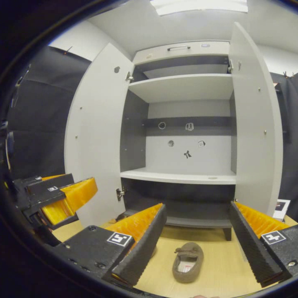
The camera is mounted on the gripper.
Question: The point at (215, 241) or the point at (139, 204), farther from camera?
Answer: The point at (139, 204) is deeper.

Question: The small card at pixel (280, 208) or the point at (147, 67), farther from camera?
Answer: The point at (147, 67) is deeper.

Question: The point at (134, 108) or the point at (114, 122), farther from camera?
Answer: The point at (134, 108) is deeper.

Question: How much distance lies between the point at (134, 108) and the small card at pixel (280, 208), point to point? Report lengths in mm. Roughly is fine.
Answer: Close to 936 mm.

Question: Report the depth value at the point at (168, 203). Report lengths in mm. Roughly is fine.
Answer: 607 mm, roughly.

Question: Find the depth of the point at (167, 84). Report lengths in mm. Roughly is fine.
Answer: Somewhere near 544 mm.

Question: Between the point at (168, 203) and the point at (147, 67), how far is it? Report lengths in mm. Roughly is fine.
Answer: They're about 821 mm apart.

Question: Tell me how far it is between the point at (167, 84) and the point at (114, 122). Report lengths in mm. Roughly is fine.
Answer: approx 300 mm

